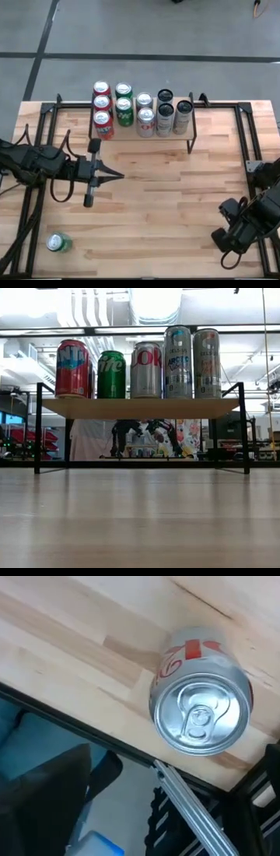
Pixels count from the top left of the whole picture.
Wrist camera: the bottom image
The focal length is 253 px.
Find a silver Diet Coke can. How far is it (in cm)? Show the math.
Location: (202, 712)
Edges: (155, 675), (251, 710)
Apparent span = √((251 - 155)² + (710 - 675)²) = 102 px
Real span ≈ 6.2 cm
Depth = focal length · real span / apparent span = 253 · 6.2 / 102 = 15.4 cm
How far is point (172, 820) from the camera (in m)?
0.419
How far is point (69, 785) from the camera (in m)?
0.085
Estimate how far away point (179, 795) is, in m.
0.293
